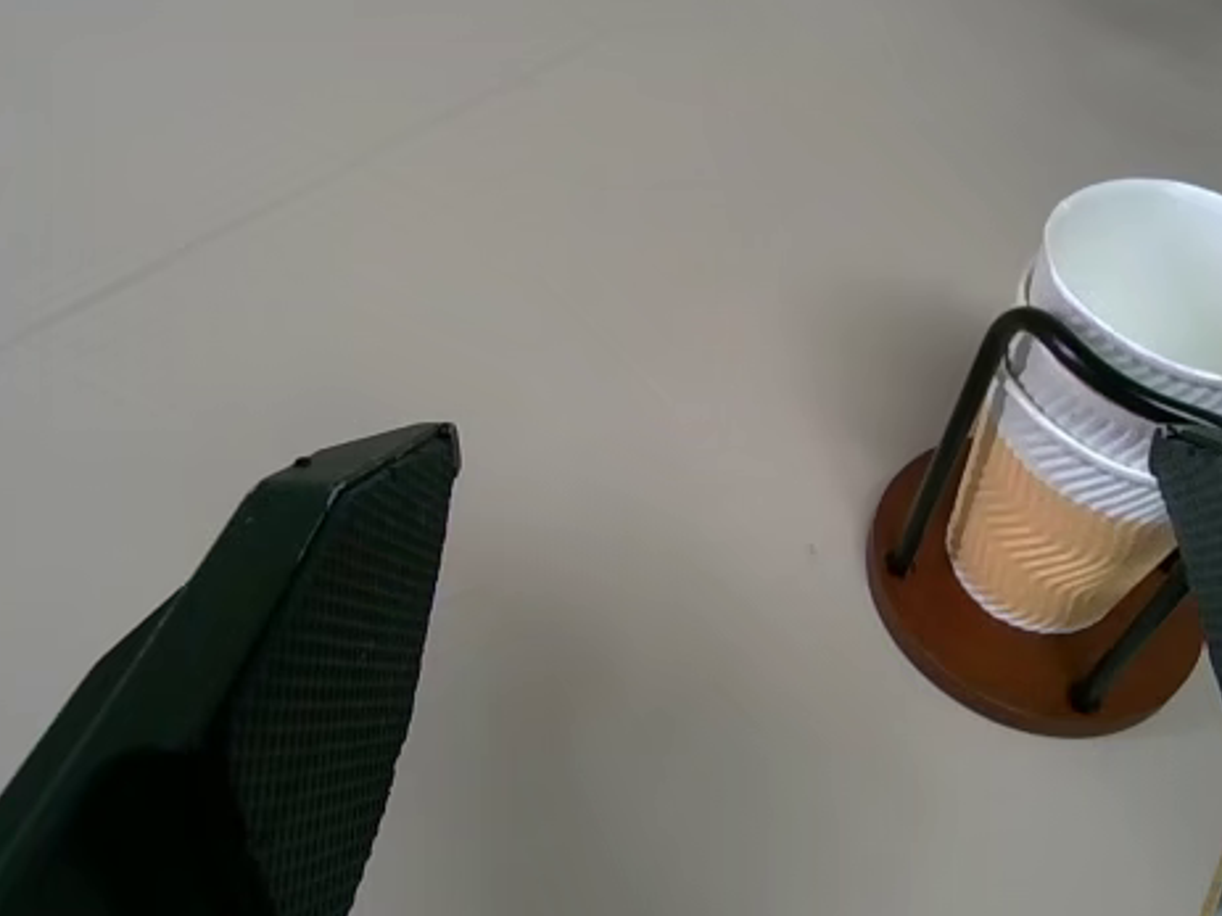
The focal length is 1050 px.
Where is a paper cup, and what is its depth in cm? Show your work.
Position in the image: (1057, 526)
Edge pixels: (966, 470), (1131, 588)
Size in pixels = sqrt((1131 - 966)^2 + (588 - 470)^2) = 203 px
Real size: about 5.5 cm
Depth = focal length * real size / size in pixels = 1050 * 5.5 / 203 = 28.4 cm
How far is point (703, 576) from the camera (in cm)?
32.5
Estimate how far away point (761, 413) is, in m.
0.37
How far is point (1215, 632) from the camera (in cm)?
9.4
